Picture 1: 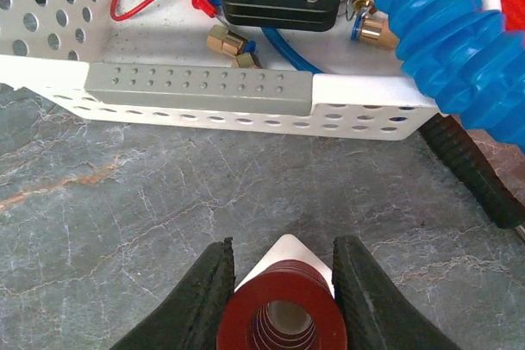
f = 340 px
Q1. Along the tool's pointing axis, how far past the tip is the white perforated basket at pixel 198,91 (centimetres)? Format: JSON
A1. {"result_cm": 3.5}

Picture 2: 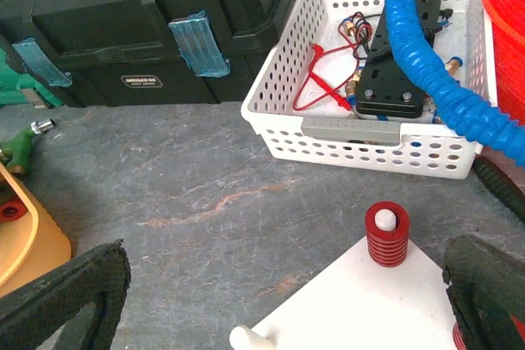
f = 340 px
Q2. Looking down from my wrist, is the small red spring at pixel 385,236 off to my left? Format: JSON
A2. {"result": false}

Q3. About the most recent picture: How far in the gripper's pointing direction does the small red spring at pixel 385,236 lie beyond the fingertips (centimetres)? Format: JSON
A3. {"result_cm": 10.0}

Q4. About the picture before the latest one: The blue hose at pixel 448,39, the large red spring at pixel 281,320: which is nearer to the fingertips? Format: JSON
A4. {"result": "large red spring"}

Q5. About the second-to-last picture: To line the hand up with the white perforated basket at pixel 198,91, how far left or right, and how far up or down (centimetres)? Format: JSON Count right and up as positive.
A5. {"right_cm": -2.6, "up_cm": 3.7}

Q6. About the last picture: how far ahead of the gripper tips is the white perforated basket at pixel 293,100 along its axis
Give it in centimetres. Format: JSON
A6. {"result_cm": 31.6}

